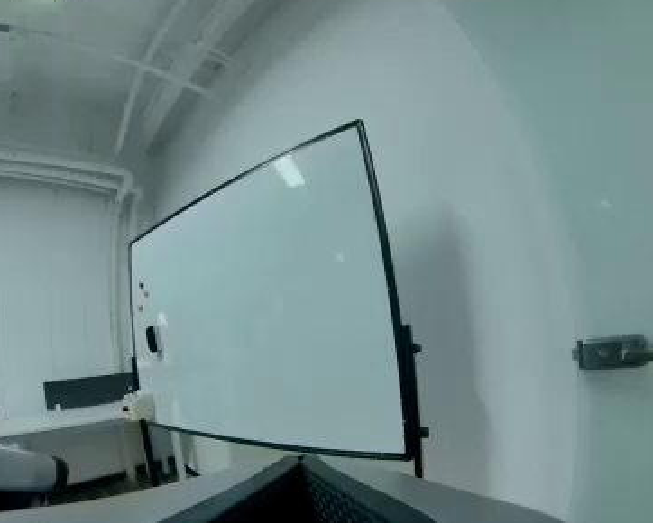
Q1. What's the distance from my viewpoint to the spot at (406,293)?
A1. 89.3cm

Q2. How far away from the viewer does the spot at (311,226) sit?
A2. 76.3cm

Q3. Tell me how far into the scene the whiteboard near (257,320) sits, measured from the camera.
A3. 78.5cm

